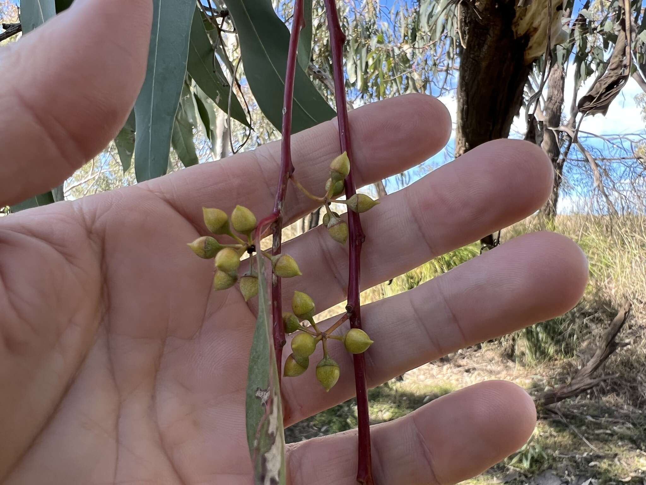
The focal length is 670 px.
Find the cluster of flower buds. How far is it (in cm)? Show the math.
Position in the image: (236, 251)
Edge pixels: (203, 211), (292, 277)
Apparent size = √((292 − 203)² + (277 − 211)²) = 111 px
True size ≈ 2.5 cm
Depth = focal length × true size / apparent size = 670 × 2.5 / 111 = 15.1 cm
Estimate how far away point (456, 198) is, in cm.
20.3
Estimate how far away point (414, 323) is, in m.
0.207
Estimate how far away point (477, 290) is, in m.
0.201
